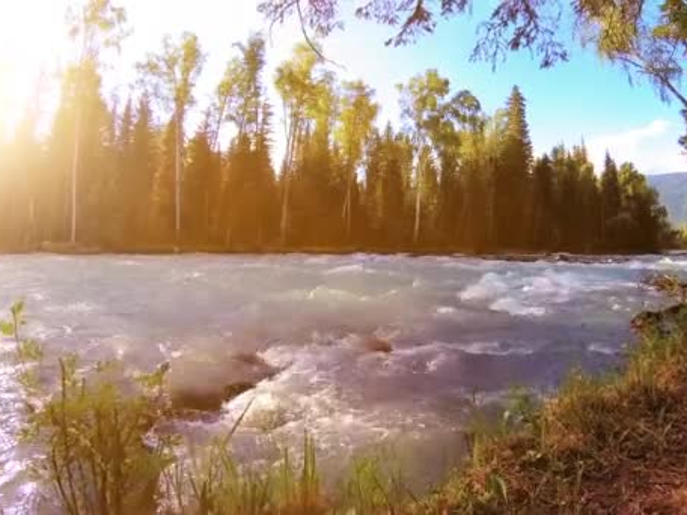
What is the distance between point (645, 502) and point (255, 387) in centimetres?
368

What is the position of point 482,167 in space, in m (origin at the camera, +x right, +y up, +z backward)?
(13.44, 8.64, -48.43)

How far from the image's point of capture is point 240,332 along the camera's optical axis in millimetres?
7656

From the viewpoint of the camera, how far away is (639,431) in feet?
10.8

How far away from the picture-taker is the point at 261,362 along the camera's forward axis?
6228mm

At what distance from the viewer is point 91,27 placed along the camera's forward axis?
29646mm

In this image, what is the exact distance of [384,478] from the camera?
3128 millimetres

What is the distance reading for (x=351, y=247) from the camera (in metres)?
38.3

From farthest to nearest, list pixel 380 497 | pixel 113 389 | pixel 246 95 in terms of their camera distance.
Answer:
pixel 246 95 > pixel 380 497 > pixel 113 389

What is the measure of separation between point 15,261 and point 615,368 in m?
20.4

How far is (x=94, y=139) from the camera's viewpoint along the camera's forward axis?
3999cm

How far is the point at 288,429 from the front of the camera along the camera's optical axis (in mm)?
4181

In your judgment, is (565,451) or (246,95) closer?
(565,451)

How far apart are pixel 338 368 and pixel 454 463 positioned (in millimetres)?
2457

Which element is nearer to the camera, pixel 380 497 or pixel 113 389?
pixel 113 389

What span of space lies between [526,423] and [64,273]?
14418 mm

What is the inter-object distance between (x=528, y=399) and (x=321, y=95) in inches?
1343

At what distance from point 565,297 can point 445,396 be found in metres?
7.23

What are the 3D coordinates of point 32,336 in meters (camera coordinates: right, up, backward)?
(-3.88, -0.99, -6.83)

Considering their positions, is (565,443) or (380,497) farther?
(565,443)

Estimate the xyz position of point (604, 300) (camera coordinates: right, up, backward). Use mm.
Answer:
(5643, -926, -10632)

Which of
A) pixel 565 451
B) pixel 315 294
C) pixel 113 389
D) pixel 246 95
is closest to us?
pixel 113 389

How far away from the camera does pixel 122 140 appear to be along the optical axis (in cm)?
4234
